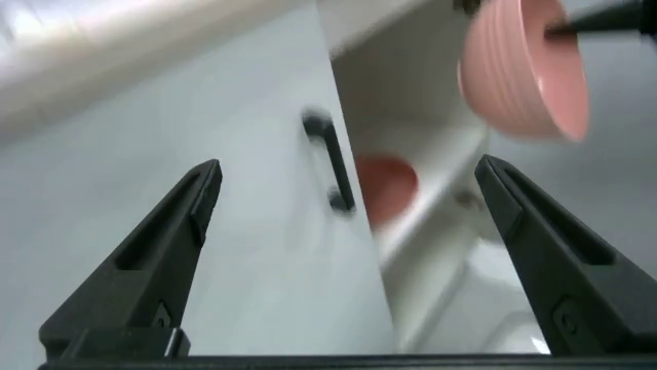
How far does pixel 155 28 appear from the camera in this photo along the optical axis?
0.155 m

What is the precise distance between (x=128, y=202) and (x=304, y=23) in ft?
0.527

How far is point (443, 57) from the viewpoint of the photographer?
586 mm

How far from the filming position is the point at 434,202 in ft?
1.762

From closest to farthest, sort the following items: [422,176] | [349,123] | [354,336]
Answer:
[354,336]
[422,176]
[349,123]

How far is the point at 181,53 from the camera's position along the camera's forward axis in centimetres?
16.7

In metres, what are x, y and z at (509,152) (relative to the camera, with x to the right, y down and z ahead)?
(0.334, -0.070, 0.622)

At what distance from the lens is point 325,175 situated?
0.971 feet

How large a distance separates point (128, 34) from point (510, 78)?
0.266 m

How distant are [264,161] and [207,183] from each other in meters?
0.130

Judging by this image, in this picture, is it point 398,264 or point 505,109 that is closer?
point 505,109

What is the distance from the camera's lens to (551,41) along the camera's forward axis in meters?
0.339

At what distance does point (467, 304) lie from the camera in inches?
31.08

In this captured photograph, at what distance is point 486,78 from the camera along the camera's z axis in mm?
287

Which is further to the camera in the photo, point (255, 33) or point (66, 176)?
point (255, 33)

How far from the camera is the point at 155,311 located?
3.06 inches

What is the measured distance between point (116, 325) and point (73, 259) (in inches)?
5.21

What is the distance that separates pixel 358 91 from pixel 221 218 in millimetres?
606

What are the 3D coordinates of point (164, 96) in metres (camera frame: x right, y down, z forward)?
(-0.087, -0.050, 0.176)

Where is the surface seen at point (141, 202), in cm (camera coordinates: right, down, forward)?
(-10.4, 0.7, 18.3)

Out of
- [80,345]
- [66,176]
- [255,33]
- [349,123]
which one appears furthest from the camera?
[349,123]

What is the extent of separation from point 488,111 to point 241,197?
0.227 m

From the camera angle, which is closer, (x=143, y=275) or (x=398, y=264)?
(x=143, y=275)
